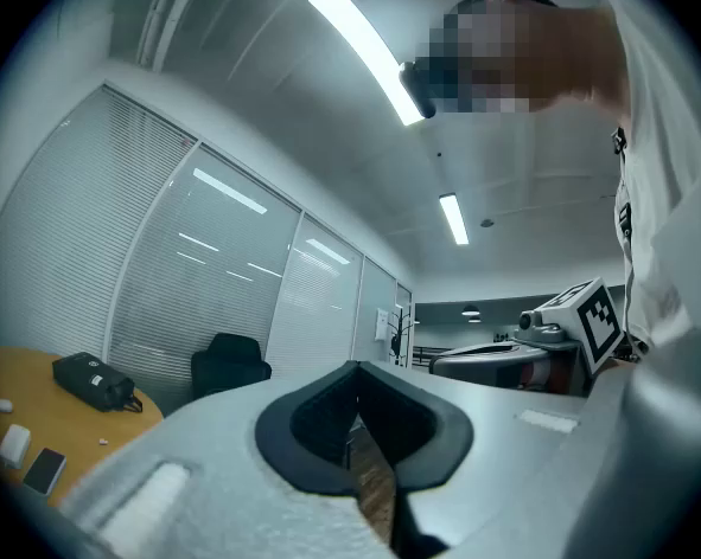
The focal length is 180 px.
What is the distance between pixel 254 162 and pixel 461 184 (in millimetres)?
2877

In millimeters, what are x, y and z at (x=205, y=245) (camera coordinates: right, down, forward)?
(-1005, -233, 1038)

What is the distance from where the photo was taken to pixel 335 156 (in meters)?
2.196

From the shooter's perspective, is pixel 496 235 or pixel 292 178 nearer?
pixel 292 178

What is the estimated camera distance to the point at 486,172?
204.1 centimetres

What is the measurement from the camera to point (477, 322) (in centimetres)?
634.9

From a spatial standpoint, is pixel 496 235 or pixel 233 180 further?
pixel 496 235

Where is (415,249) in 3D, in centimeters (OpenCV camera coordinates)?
(148.7, -69.1, 391.2)

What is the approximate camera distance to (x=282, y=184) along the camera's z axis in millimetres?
1538

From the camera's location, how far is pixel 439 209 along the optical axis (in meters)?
2.894

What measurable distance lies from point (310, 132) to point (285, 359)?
2.609 meters

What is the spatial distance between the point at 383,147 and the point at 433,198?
4.035 ft

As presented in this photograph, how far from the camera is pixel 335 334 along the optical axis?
192.5 cm

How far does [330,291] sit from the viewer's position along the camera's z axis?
1.936 metres

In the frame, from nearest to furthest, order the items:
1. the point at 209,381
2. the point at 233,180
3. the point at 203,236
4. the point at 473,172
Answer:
the point at 209,381, the point at 203,236, the point at 233,180, the point at 473,172

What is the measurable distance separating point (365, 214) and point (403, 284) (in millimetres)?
1647

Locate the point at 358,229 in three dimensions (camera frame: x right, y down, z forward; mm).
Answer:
(117, -714, 2470)

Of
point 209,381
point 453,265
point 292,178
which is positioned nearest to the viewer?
point 209,381

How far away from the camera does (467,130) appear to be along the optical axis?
161.2cm

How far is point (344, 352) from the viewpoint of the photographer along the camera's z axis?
201.3 centimetres

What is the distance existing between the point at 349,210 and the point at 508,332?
7.747m

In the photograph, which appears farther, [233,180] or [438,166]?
[438,166]

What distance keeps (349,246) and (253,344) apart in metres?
1.587
